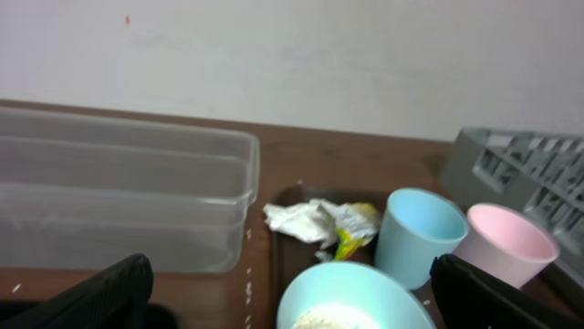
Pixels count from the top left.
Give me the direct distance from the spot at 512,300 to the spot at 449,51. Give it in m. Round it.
about 0.64 m
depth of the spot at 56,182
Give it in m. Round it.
about 0.35 m
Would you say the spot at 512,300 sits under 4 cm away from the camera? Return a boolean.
false
